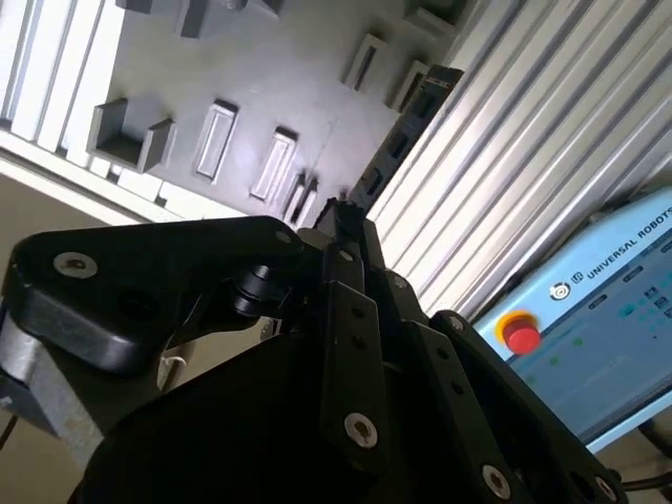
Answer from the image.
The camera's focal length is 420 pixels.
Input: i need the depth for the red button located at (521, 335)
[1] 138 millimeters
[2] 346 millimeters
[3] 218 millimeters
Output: 2
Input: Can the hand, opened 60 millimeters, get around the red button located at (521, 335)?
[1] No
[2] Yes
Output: 2
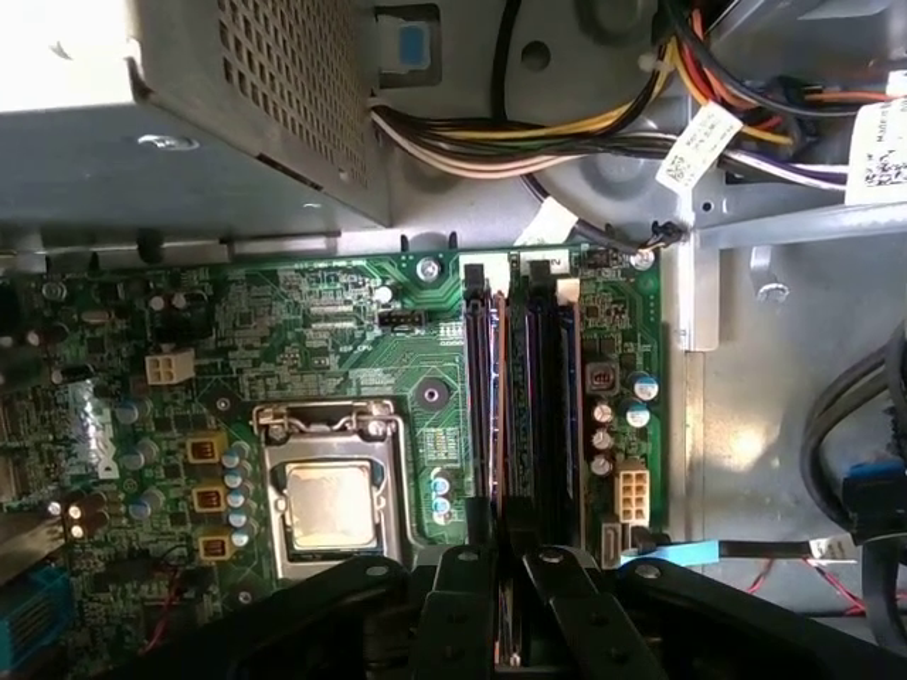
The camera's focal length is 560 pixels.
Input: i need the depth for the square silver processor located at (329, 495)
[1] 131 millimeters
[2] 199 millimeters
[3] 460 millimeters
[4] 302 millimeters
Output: 2
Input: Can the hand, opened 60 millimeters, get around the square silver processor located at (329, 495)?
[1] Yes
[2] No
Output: 1
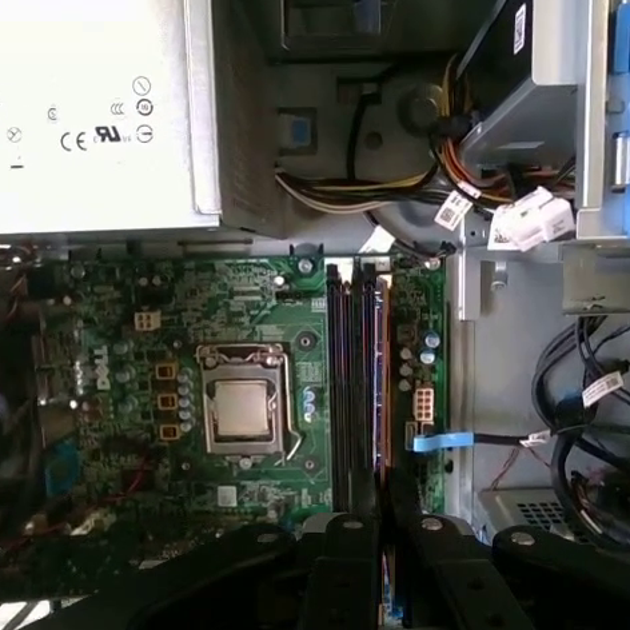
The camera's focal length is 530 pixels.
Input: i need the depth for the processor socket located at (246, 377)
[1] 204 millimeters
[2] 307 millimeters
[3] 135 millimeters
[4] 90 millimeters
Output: 2
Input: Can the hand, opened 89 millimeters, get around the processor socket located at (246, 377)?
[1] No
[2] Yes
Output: 2
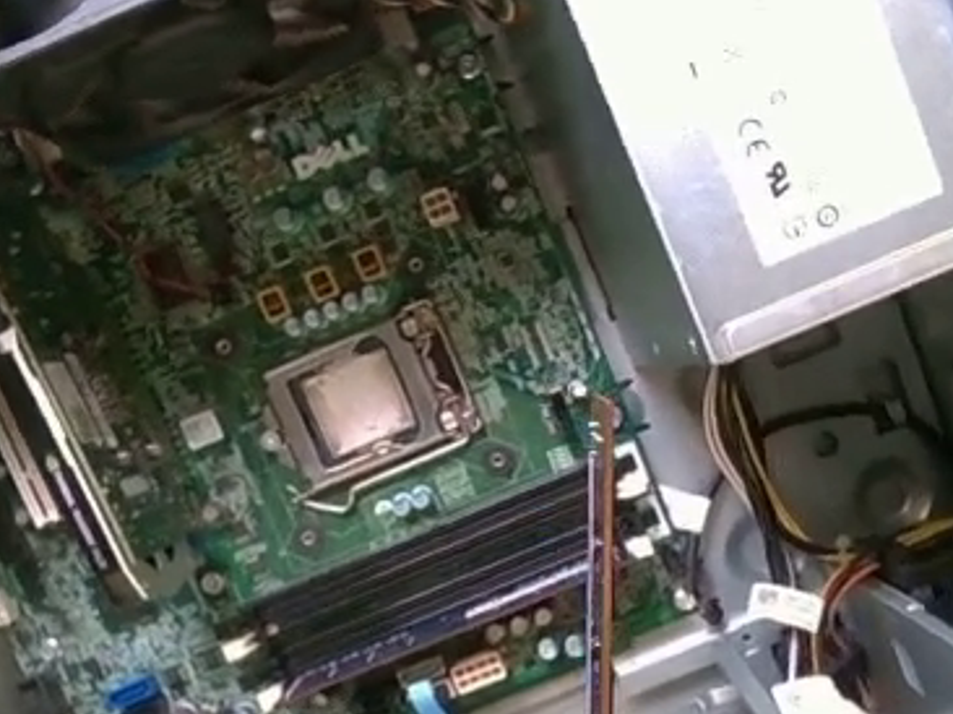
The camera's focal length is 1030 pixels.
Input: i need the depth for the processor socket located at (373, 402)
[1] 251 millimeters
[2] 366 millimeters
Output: 2
